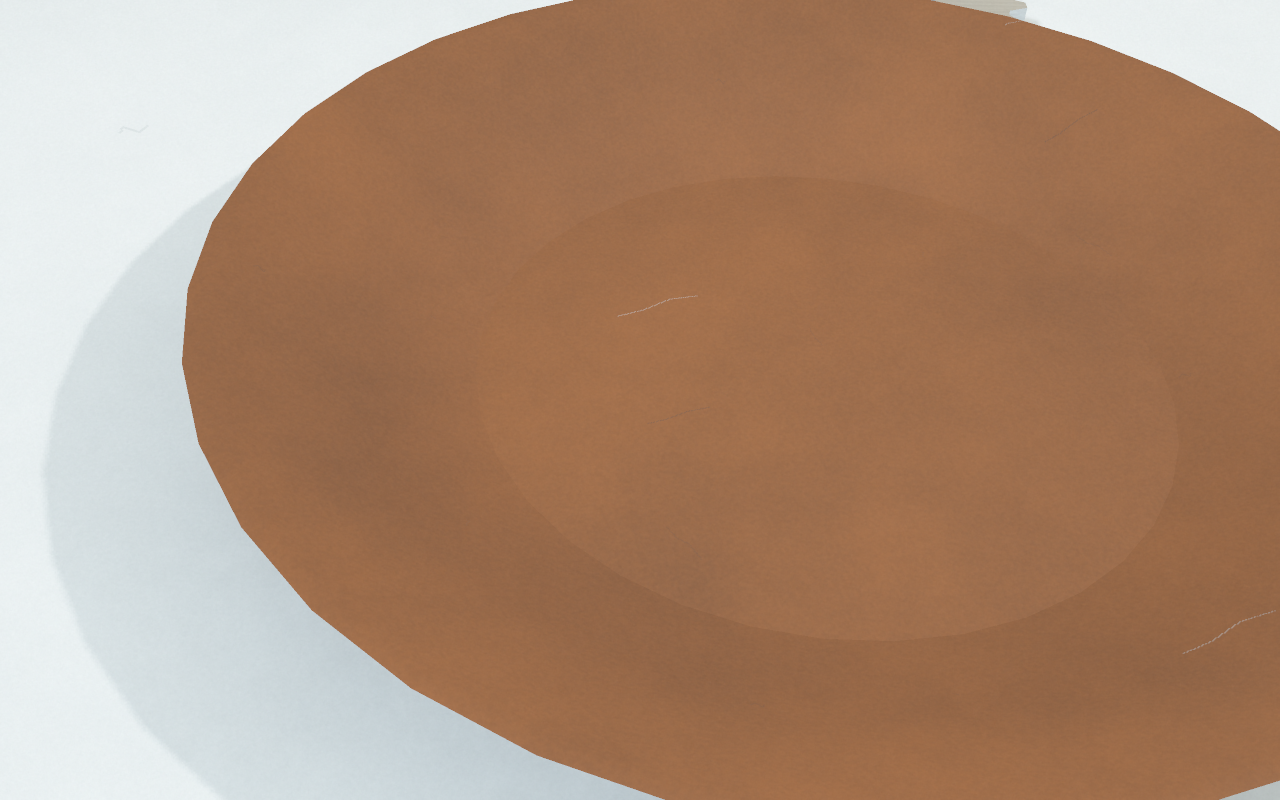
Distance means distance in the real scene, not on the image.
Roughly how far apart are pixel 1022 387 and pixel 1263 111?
0.13 m

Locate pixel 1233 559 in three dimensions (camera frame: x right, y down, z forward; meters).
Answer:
(0.090, 0.024, 0.234)

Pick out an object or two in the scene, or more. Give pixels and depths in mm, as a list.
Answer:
- plate [775, 398]: 264 mm

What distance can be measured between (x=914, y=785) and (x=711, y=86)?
0.583 feet

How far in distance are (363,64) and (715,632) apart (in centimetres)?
18.2

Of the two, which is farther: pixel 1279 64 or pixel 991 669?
pixel 1279 64

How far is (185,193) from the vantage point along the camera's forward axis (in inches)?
12.14

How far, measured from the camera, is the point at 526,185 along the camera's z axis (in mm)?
301

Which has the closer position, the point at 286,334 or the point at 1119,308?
the point at 286,334

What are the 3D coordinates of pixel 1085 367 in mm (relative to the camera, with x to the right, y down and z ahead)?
(79, -6, 275)

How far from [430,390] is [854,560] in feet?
0.25

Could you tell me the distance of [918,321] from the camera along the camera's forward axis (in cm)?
28.2

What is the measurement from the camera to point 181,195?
0.31 metres

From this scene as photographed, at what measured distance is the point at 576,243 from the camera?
295 mm

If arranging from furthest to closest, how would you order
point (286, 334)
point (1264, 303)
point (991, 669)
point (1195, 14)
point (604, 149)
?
point (1195, 14) > point (604, 149) > point (1264, 303) > point (286, 334) > point (991, 669)

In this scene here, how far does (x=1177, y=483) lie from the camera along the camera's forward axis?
253 mm

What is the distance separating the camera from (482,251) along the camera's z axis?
11.32 inches

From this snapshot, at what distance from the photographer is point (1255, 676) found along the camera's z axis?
0.679ft
